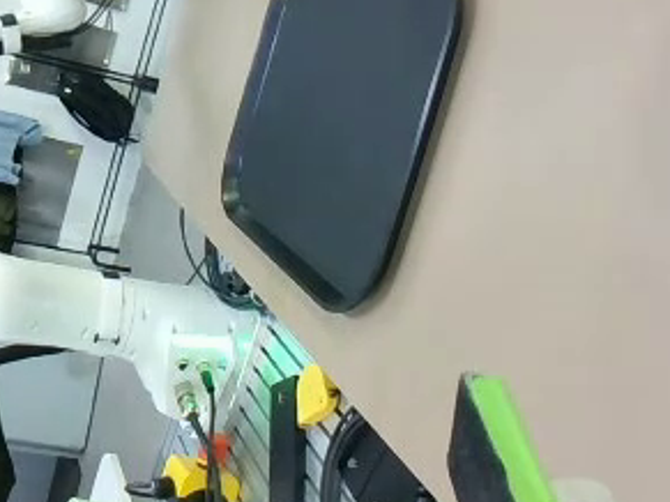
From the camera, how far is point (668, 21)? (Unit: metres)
Roughly 0.372 m
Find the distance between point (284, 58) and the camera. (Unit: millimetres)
Roughly 773 mm
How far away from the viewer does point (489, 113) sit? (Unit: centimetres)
Roughly 49.2 cm
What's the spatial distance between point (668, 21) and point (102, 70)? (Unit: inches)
Roughly 163.5 in
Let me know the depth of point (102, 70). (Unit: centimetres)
Roughly 420.1 cm
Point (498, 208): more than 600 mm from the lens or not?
No
